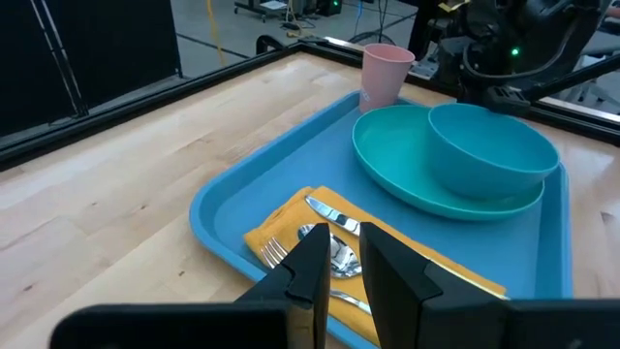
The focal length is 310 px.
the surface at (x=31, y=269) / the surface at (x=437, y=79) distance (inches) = 28.5
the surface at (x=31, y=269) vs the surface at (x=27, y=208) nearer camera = surface at (x=31, y=269)
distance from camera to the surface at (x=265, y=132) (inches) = 18.7
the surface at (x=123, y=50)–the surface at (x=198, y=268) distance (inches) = 99.8
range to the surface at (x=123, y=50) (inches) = 88.2
